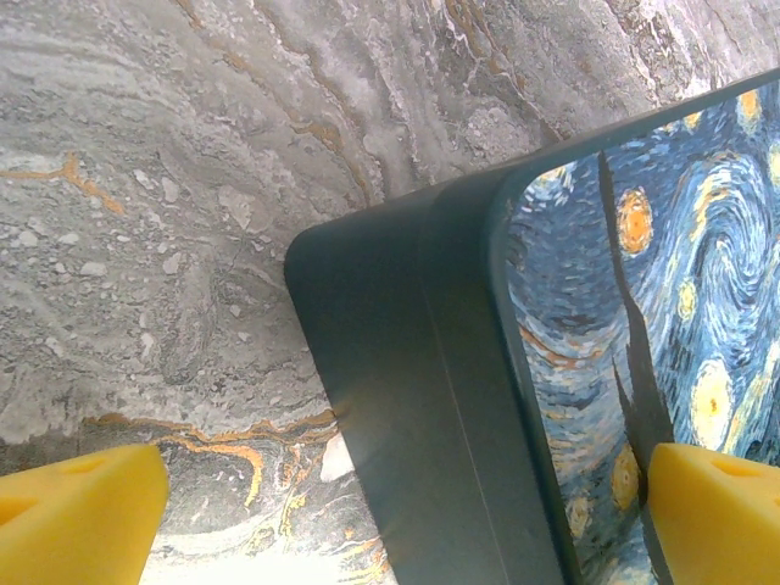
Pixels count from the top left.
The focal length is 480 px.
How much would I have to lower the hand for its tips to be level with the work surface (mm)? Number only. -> 46
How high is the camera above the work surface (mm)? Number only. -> 120
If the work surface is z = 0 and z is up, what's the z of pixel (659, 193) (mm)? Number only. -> 75
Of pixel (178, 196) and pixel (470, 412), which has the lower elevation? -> pixel (178, 196)
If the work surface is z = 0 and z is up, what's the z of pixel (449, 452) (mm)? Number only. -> 53
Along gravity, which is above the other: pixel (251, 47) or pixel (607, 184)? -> pixel (607, 184)
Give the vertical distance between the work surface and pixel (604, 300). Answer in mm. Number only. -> 75
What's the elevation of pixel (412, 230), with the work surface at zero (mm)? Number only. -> 58
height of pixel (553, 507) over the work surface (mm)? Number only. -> 75
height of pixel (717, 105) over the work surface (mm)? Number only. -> 76
